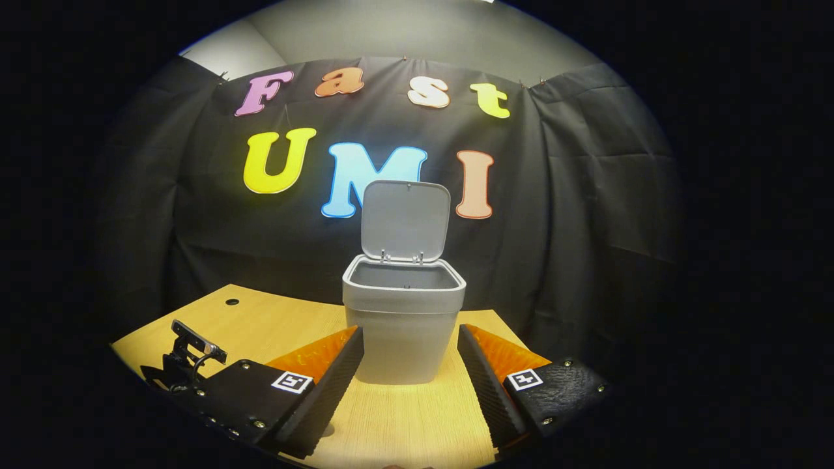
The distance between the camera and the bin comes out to 11.2 inches.
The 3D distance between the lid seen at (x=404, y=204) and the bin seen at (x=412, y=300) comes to 10.0 inches.
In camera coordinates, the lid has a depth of 17.9 inches.
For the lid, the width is 7.8 inches.
